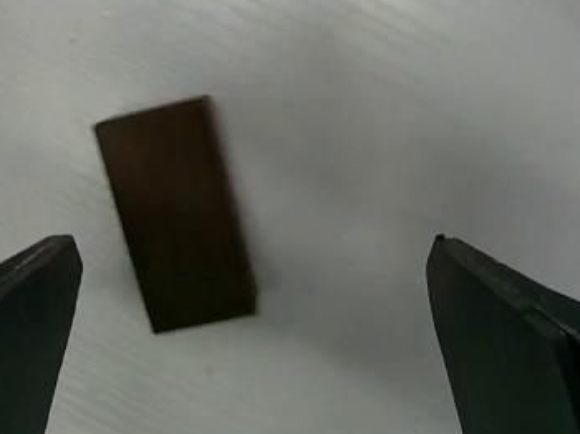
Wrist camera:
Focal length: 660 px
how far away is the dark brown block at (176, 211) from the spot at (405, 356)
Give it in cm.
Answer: about 8.0cm
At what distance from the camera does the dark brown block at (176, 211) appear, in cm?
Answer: about 17.9cm
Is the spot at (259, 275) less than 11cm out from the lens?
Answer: no
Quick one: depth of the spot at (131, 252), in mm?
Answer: about 183mm
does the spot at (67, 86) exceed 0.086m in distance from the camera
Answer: yes
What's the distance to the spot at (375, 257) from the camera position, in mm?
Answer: about 190mm
